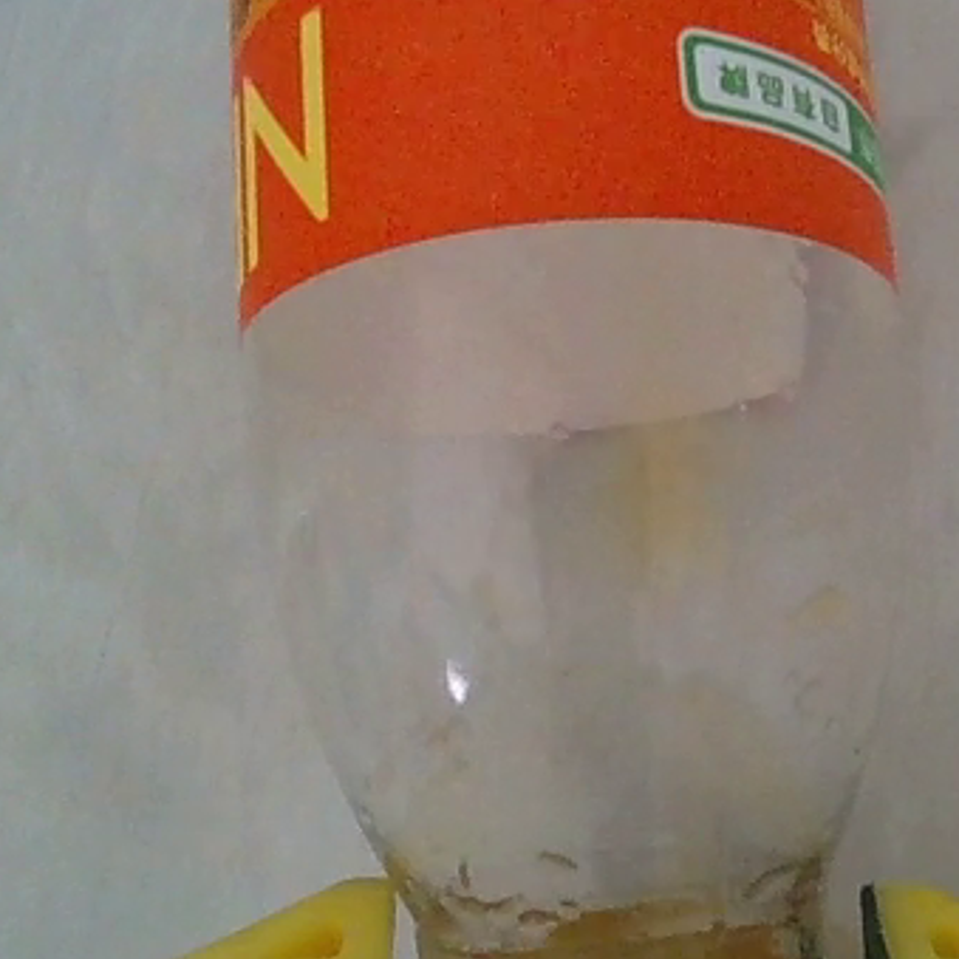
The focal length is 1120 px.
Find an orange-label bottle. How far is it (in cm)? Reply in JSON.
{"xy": [487, 35], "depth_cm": 7.6}
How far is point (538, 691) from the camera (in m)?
0.073
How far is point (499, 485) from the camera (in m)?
0.074
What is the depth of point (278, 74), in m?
0.084
